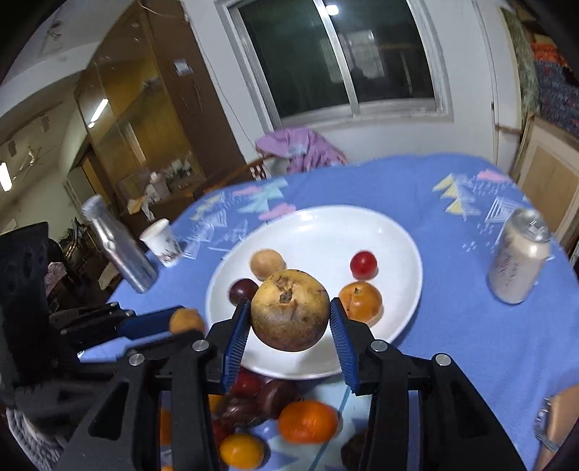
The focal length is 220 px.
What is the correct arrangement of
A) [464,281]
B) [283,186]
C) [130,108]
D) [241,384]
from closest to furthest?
[241,384], [464,281], [283,186], [130,108]

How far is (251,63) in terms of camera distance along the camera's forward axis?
42.43 inches

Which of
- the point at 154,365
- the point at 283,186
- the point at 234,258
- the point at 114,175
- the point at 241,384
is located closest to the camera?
the point at 154,365

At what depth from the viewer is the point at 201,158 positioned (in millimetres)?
1124

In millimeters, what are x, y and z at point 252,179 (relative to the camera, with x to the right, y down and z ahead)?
(-221, -386, 1218)

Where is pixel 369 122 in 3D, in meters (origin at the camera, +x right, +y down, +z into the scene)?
(0.447, -0.710, 1.071)

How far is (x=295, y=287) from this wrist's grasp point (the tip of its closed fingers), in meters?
0.02

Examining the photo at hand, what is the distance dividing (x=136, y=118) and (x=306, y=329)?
1619 mm

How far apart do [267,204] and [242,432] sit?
1.409 ft

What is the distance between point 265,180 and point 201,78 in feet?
3.49

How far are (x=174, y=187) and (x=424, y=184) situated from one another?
1.40 meters

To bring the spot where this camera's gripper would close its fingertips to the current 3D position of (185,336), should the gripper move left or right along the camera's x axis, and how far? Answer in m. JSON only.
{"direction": "left", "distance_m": 0.066}

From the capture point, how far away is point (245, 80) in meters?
1.09

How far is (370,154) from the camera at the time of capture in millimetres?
1184

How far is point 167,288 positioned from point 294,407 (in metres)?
0.34

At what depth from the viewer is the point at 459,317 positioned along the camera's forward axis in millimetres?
176

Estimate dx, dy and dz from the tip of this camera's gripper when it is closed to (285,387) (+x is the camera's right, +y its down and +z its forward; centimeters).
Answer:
(-0.6, 7.8, 2.7)

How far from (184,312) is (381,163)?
507mm

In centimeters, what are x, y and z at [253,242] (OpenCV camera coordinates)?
(-5.8, -0.6, 34.2)

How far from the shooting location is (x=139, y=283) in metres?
0.38

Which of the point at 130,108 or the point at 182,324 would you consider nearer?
the point at 182,324

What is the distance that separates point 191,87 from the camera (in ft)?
3.15

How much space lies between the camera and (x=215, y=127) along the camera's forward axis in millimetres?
1199

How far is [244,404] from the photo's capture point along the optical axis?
0.15 metres

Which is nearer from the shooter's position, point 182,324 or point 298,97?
point 182,324

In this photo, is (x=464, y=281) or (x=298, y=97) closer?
(x=464, y=281)

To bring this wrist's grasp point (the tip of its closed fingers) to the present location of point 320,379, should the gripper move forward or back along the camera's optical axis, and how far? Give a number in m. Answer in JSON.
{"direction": "forward", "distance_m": 0.055}
